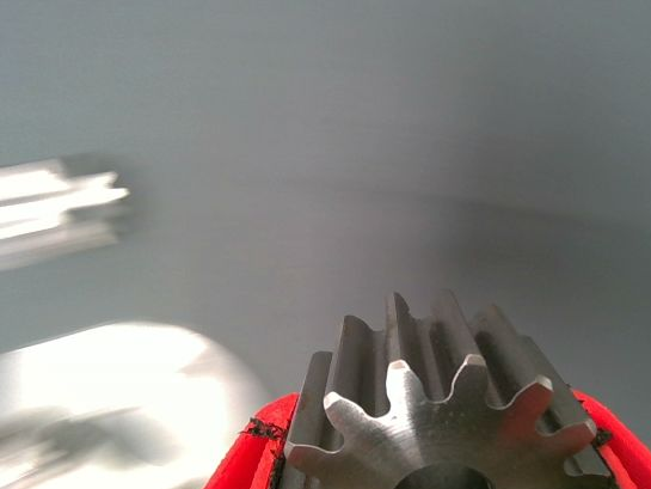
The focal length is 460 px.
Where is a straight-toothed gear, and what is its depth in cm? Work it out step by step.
Pixel: (442, 454)
Opposite edges: (289, 433), (594, 433)
Size in the image = 594 - 289 = 305 px
Actual size ≈ 4.5 cm
Distance = focal length · actual size / size in the image = 460 · 4.5 / 305 = 6.8 cm
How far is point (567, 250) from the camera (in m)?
0.225
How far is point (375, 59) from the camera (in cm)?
18.5
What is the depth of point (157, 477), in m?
0.237
